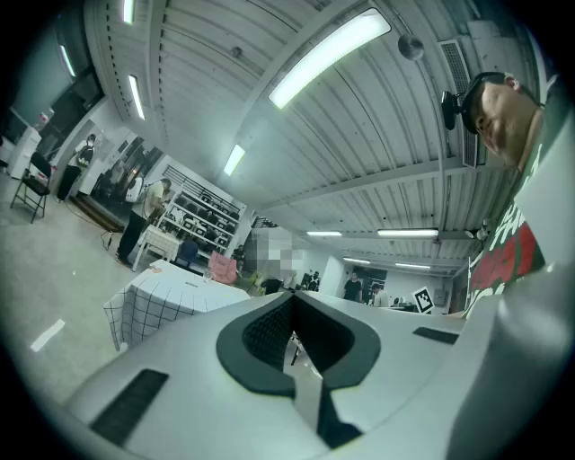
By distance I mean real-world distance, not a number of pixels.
[INFO] distance between point (221, 133) and point (231, 112): 0.6 metres
[INFO] depth at point (221, 133): 2.1 metres
[INFO] point (363, 142) depth from viewpoint: 1.5 metres
[INFO] point (328, 113) depth value: 1.3 metres
[INFO] which nearer point (219, 262) or point (231, 112): point (231, 112)
[INFO] camera-to-point (250, 154) distance: 2.5 metres
[INFO] point (401, 242) observed depth: 3.3 metres
[INFO] Euclidean point (219, 262)–point (328, 113): 3.4 metres
